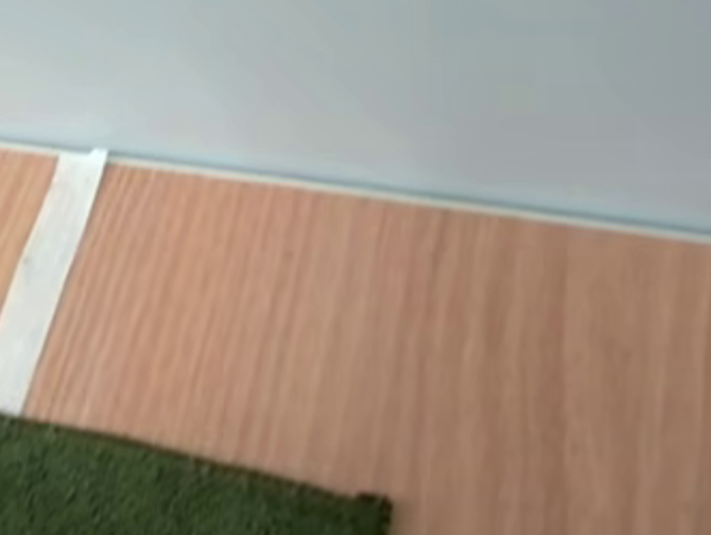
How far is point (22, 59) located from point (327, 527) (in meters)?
0.112

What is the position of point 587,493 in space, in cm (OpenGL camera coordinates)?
(4.1, -4.0, -15.0)

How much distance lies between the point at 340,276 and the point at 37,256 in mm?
66

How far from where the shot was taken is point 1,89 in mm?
179

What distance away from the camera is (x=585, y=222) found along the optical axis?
0.571 ft

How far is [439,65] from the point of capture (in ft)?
0.502

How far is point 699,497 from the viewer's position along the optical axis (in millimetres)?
150

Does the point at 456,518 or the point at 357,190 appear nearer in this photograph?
the point at 456,518

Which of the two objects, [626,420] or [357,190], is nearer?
[626,420]

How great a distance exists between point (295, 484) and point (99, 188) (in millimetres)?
80

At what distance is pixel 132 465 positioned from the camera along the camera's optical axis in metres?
0.154

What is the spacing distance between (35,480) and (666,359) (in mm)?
121

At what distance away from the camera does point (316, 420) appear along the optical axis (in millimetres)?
158

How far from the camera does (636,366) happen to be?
0.526ft

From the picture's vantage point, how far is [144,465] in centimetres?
15.4

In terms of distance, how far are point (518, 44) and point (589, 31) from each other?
1.1cm

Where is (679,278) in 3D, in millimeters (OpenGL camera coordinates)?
(60, -3, -167)

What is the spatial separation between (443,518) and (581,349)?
0.041m

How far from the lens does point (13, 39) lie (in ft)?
0.536

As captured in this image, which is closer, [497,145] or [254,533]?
[254,533]

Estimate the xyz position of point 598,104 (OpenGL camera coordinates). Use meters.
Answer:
(0.041, 0.028, -0.155)
